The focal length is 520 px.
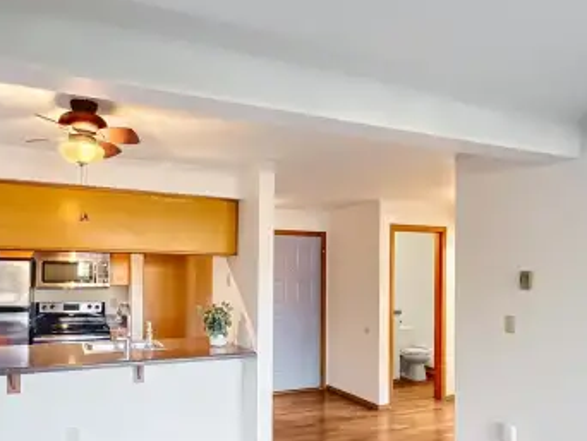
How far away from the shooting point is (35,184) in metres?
3.38

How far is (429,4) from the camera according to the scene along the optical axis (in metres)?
1.74

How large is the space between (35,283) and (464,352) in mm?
3887

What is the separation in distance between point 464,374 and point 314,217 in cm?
316

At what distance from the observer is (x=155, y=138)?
3090 millimetres

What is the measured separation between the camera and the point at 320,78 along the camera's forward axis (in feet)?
7.25

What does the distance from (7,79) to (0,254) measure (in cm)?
352

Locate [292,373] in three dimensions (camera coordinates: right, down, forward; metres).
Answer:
(-0.02, 1.87, 6.11)

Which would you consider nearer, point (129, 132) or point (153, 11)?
point (153, 11)

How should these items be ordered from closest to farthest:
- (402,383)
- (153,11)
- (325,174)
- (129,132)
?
(153,11)
(129,132)
(325,174)
(402,383)

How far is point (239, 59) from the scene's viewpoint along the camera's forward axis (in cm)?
203

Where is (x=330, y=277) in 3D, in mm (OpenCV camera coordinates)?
(440, 720, 6348)

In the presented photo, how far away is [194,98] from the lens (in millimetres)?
1955

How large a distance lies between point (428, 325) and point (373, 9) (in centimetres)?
608

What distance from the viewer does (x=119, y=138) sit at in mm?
2544

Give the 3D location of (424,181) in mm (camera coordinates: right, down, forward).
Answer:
(1118, -309, 4643)

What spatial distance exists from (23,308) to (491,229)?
13.4 ft

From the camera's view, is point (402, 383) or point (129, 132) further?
point (402, 383)

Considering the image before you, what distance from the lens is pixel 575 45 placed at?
6.82 ft

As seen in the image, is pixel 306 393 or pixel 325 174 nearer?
pixel 325 174

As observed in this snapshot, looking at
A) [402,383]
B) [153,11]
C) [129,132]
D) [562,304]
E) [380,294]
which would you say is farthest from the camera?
[402,383]

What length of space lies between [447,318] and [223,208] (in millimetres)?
3341

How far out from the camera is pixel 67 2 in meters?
1.66
